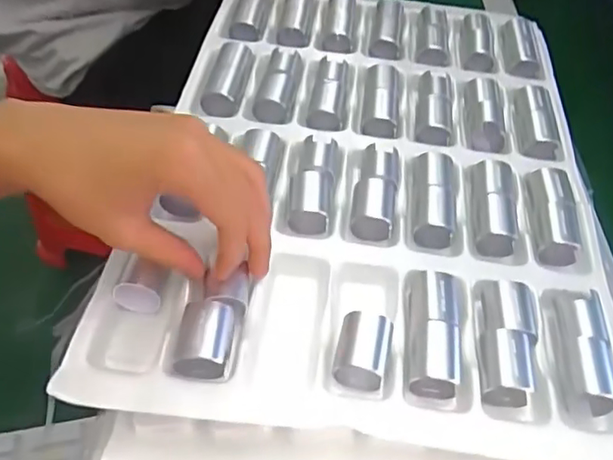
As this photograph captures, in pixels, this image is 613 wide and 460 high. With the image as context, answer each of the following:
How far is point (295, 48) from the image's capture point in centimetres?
49.9

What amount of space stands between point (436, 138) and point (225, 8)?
24.3 cm

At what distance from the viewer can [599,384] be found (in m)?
0.301

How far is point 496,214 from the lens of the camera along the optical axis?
38.1 centimetres

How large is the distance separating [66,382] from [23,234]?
1.007 meters

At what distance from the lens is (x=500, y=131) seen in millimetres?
442

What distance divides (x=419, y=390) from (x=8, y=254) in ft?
3.689

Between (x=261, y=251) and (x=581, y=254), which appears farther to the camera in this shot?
(x=581, y=254)

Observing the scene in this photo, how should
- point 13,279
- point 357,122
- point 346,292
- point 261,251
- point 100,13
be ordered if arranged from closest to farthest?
point 261,251 < point 346,292 < point 357,122 < point 100,13 < point 13,279

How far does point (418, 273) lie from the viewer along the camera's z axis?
1.171ft

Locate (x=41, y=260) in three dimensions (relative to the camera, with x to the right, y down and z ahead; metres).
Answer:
(-0.553, 0.064, 1.216)

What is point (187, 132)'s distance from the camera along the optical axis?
0.960 feet

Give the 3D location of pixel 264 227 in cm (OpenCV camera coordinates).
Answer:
(-2.5, -0.2, 33.2)

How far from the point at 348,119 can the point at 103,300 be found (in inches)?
9.01

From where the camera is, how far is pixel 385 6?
1.768 ft

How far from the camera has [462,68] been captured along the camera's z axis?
1.661ft

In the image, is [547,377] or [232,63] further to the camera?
[232,63]

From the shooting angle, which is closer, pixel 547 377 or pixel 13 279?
pixel 547 377

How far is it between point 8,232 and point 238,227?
105.9cm

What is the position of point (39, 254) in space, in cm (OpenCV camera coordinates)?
(-56.0, 5.1, 122.0)

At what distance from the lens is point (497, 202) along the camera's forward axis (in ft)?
1.275

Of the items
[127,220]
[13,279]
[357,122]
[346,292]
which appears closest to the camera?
[127,220]

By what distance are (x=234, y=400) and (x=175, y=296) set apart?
0.082 metres
